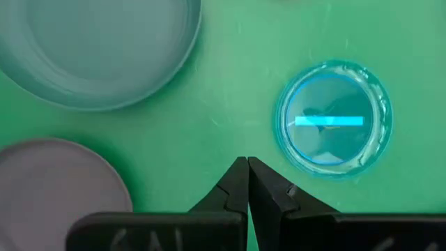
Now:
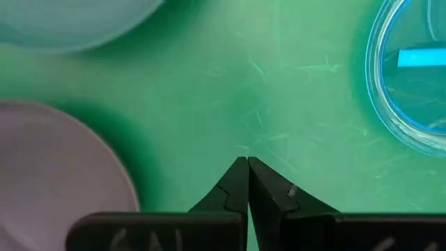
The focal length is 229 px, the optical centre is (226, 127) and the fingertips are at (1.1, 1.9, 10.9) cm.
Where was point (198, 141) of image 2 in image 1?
[176, 168]
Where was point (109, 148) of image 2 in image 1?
[113, 171]
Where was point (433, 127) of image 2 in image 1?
[315, 159]
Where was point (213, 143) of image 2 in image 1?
[186, 170]
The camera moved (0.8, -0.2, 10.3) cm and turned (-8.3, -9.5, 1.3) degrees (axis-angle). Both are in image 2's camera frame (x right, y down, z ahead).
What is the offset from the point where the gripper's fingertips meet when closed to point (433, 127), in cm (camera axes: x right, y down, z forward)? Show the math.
In image 1: (315, 159)
Lens distortion: small
Without the rotation = (315, 159) rotated by (8.3, 9.5, -1.3) degrees = (361, 124)
Disparity in x = 361 − 433 = -72 px
Pixels from centre = 361 − 226 = 135 px
Depth = (focal length × move right − pixels from centre × move ahead) / disparity = (229 × 0.8 − 135 × 10.3) / (-72) = (183.2 − 1390.5) / (-72) = -1207.3 / (-72) = 16.8 cm
Right of the camera ≈ 15.4 cm
Down from the camera ≈ -0.1 cm
From the fingertips = (right, down, depth) − fingertips = (15.4, -0.1, 16.8) − (1.1, 1.9, 10.9) = (14.3, -2.0, 5.9) cm
Between the fingers? no
